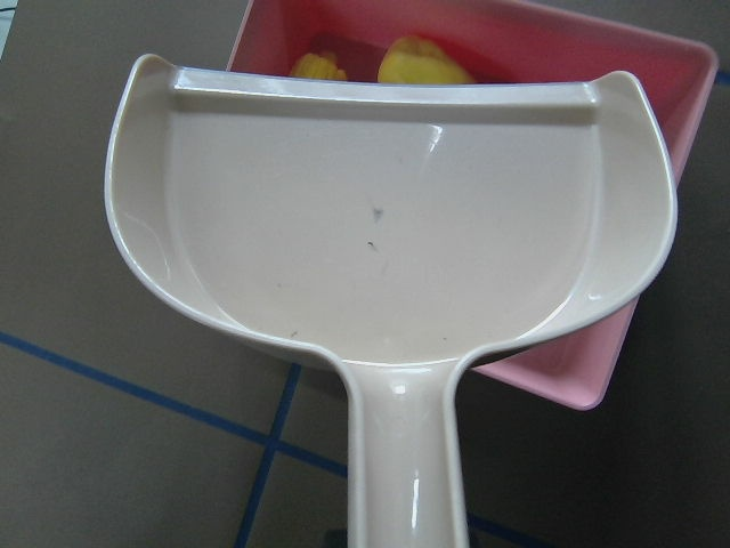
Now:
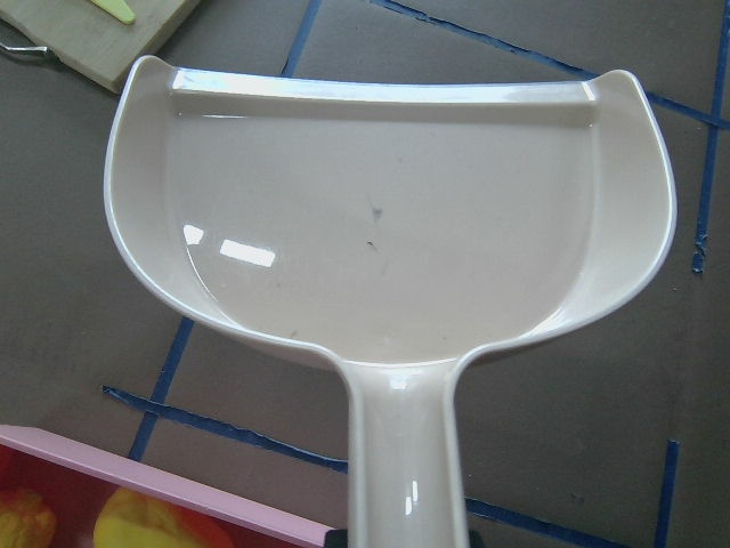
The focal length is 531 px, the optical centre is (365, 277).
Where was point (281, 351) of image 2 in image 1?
moved
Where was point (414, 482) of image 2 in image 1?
moved
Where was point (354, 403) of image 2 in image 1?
moved
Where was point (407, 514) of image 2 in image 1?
moved
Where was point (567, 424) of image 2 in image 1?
out of view
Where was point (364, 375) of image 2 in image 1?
moved
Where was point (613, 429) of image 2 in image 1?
out of view
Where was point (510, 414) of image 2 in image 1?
out of view
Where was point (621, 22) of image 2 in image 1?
out of view
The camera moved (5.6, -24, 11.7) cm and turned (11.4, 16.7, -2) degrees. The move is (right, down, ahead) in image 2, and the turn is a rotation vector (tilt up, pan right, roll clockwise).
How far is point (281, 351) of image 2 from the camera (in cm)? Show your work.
Same point in image 1: it moved, so can't triangulate
Depth by eye ≈ 17.3 cm
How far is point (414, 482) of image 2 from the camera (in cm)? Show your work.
Same point in image 1: it moved, so can't triangulate
Depth by eye ≈ 14.0 cm
